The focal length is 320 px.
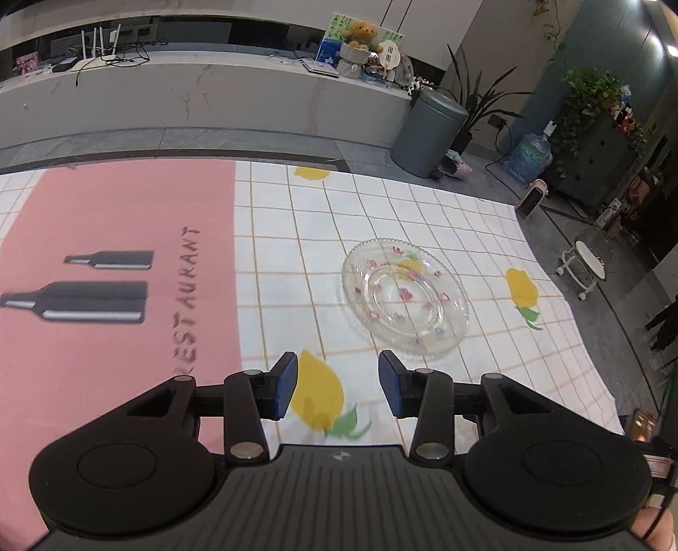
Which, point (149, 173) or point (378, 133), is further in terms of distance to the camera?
point (378, 133)

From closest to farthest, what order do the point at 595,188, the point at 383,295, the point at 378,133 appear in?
the point at 383,295 < the point at 378,133 < the point at 595,188

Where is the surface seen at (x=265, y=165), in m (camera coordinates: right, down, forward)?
(-0.100, -0.161, 0.404)

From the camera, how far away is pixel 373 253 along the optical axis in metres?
0.361

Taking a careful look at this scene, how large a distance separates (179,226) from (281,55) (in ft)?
4.585

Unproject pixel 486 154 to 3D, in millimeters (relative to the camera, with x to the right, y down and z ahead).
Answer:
(1094, -950, 2022)

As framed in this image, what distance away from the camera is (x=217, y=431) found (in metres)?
0.198

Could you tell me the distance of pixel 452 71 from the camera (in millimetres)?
1435

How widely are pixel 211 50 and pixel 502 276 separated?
4.944 feet

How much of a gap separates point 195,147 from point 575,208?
124.48 inches

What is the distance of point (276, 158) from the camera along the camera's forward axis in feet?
3.857

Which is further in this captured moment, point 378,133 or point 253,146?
point 378,133

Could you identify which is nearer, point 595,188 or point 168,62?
point 168,62

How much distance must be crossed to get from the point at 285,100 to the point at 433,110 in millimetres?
643

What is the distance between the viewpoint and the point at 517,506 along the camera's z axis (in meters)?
0.038

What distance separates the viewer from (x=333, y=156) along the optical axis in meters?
1.321

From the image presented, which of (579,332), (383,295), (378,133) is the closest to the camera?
(383,295)

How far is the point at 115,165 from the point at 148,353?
0.282 metres

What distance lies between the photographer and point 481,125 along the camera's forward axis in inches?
72.07

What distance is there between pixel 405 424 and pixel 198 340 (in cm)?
18.6

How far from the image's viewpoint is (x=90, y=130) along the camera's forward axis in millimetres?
939

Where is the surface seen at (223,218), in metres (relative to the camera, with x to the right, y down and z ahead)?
(-0.127, -0.071, 0.327)

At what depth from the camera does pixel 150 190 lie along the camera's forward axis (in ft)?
1.040
